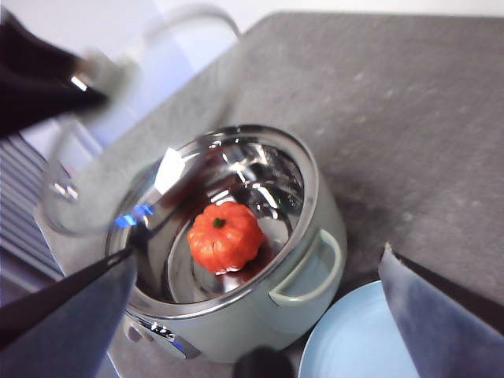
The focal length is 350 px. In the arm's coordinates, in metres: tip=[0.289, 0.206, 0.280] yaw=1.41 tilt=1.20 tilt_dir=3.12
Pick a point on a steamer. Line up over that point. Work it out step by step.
Steamer: pixel (315, 259)
Spot straight below the gripper: below the image
Offset right in the image ≈ 0.003 m
Offset up in the image ≈ 0.100 m
Image right, in the arm's axes = (cos(yaw), sin(yaw)) = (cos(1.41), sin(1.41)) = (0.160, 0.987)
Image up, in the arm's axes = (-sin(yaw), cos(yaw)) = (-0.987, 0.160)
Move = offset right × image right + offset up × image up = 0.003 × (0.160, 0.987) + 0.100 × (-0.987, 0.160) = (-0.098, 0.019) m
New position = tip + move = (0.289, 0.206) + (-0.098, 0.019) = (0.191, 0.225) m
Length of the move = √((-0.098)² + 0.019²) = 0.100 m
Lined up already (within 0.02 m)? 0.100 ≥ 0.02, so no
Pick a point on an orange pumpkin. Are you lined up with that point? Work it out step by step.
Orange pumpkin: pixel (224, 235)
Spot straight below the gripper: below the image
Offset right in the image ≈ -0.089 m
Offset up in the image ≈ 0.153 m
Image right, in the arm's axes = (cos(yaw), sin(yaw)) = (cos(1.41), sin(1.41)) = (0.160, 0.987)
Image up, in the arm's axes = (-sin(yaw), cos(yaw)) = (-0.987, 0.160)
Move = offset right × image right + offset up × image up = -0.089 × (0.160, 0.987) + 0.153 × (-0.987, 0.160) = (-0.165, -0.063) m
New position = tip + move = (0.289, 0.206) + (-0.165, -0.063) = (0.124, 0.143) m
Length of the move = √((-0.165)² + (-0.063)²) = 0.177 m
Lined up (within 0.02 m)? 0.177 ≥ 0.02, so no
